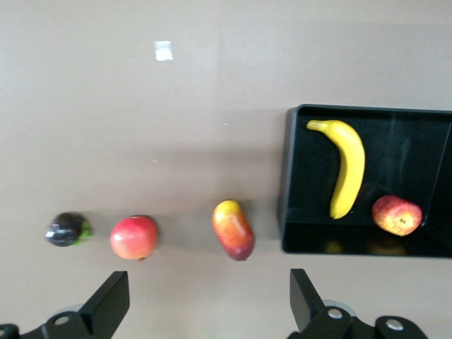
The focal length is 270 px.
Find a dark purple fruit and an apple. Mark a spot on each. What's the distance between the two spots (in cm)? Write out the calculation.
Dark purple fruit: at (67, 229), depth ≈ 49.4 cm
Apple: at (397, 215), depth ≈ 47.4 cm
Difference in the image plane ≈ 58.8 cm
Depth difference = 49.4 - 47.4 = 2.0 cm
Distance = √(difference in the image plane² + depth difference²) = √(58.8² + 2.0²) = 58.8 cm
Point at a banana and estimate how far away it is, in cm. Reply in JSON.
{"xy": [347, 169], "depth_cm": 48.6}
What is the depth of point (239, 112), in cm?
48.6
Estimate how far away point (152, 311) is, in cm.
60.2
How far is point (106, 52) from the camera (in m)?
0.457
